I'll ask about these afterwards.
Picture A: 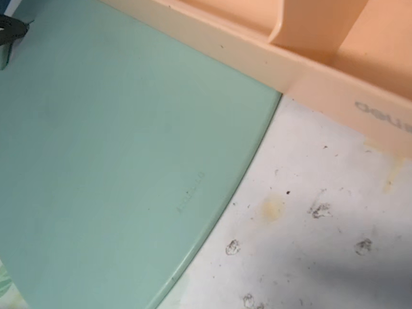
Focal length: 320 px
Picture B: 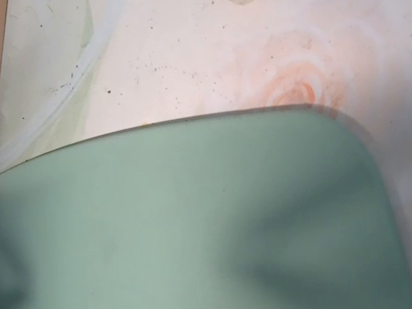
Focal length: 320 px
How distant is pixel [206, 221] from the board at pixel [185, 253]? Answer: around 0.7 inches
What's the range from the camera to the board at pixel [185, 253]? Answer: around 5.9 inches
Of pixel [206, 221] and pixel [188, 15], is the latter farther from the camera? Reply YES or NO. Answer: YES
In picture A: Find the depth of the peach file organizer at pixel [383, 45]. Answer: around 5.5 inches
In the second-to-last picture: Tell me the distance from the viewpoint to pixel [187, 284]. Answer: around 6.5 inches
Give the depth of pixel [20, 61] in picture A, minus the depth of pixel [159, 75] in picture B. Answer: 6.6 inches
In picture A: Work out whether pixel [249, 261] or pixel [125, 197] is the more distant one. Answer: pixel [125, 197]
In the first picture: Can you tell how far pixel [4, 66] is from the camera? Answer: around 14.2 inches
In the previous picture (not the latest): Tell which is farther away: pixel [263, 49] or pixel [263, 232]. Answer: pixel [263, 232]
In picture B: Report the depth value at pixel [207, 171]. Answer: around 5.8 inches
